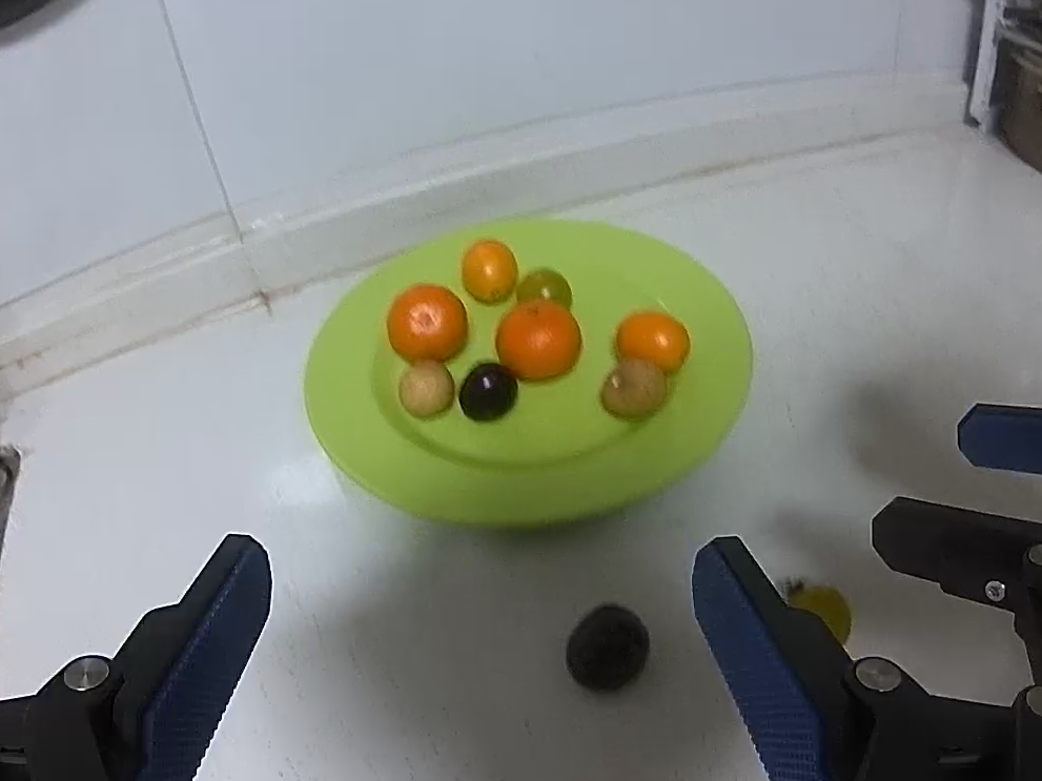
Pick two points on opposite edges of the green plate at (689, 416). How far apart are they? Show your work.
True span ≈ 21.3 cm
Edge pixels: (305, 412), (750, 334)
Apparent span = √((750 − 305)² + (412 − 334)²) = 452 px
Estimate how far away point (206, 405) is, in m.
0.336
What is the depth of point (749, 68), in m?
0.425
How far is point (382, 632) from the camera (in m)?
0.227
